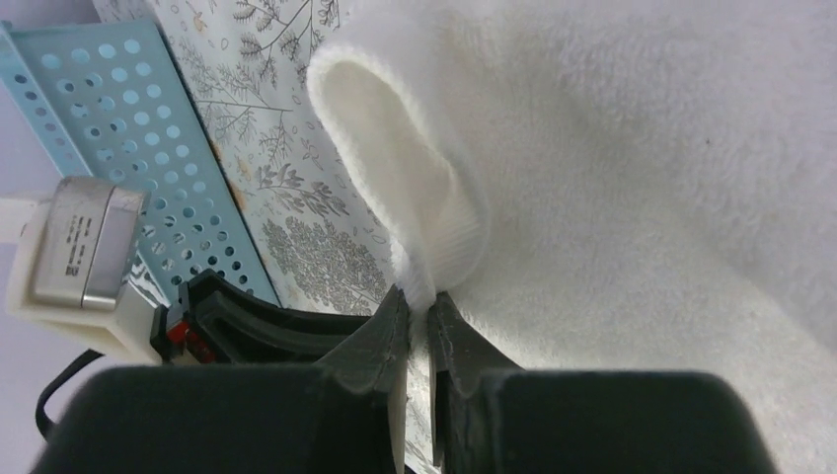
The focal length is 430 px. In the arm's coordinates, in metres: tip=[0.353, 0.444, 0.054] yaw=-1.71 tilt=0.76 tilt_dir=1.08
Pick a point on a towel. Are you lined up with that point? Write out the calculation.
Towel: pixel (585, 142)
Spot straight below the gripper: (483, 243)
Offset right in the image ≈ 0.030 m
Offset up in the image ≈ 0.051 m
Image right, in the arm's axes = (cos(yaw), sin(yaw)) = (cos(-1.71), sin(-1.71)) = (-0.139, -0.990)
Image up, in the arm's axes = (-sin(yaw), cos(yaw)) = (0.990, -0.139)
Move = offset right × image right + offset up × image up = 0.030 × (-0.139, -0.990) + 0.051 × (0.990, -0.139) = (0.046, -0.037) m
New position = tip + move = (0.353, 0.444) + (0.046, -0.037) = (0.399, 0.407) m
Distance to move = √(0.046² + (-0.037)²) = 0.059 m
Lined up (within 0.02 m)? 0.059 ≥ 0.02, so no
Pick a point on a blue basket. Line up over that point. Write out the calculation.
Blue basket: pixel (91, 79)
Spot straight below the gripper: (483, 243)
Offset right in the image ≈ -0.275 m
Offset up in the image ≈ 0.024 m
Image right, in the arm's axes = (cos(yaw), sin(yaw)) = (cos(-1.71), sin(-1.71)) = (-0.139, -0.990)
Image up, in the arm's axes = (-sin(yaw), cos(yaw)) = (0.990, -0.139)
Move = offset right × image right + offset up × image up = -0.275 × (-0.139, -0.990) + 0.024 × (0.990, -0.139) = (0.062, 0.269) m
New position = tip + move = (0.353, 0.444) + (0.062, 0.269) = (0.415, 0.713) m
Distance to move = √(0.062² + 0.269²) = 0.276 m
Lined up already (within 0.02 m)? 0.276 ≥ 0.02, so no
